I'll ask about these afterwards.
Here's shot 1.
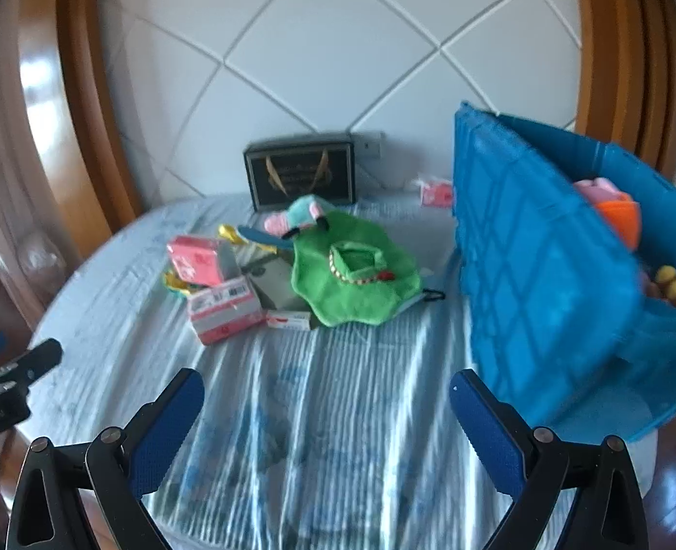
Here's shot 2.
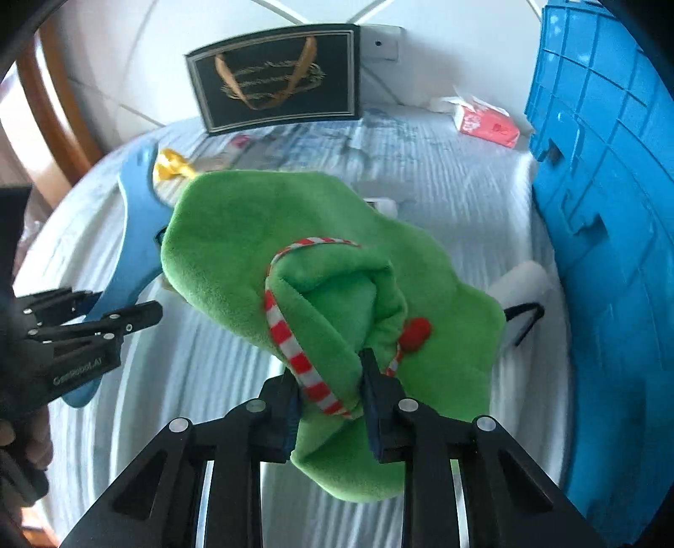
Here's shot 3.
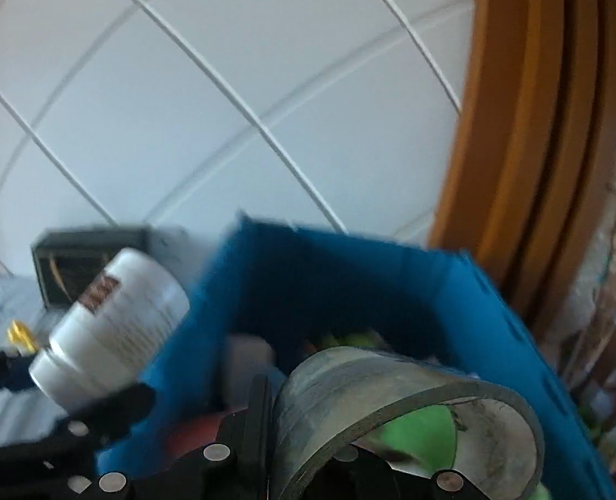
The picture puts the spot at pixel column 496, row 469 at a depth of 88 mm.
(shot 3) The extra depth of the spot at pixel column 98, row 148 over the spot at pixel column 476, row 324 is 206 mm.
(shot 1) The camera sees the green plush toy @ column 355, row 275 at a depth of 439 mm.
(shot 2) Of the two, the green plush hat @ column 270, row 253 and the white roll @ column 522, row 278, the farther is the white roll.
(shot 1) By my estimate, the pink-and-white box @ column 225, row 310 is 422 mm from the camera.
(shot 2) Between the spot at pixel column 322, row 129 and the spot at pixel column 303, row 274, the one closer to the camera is the spot at pixel column 303, row 274.
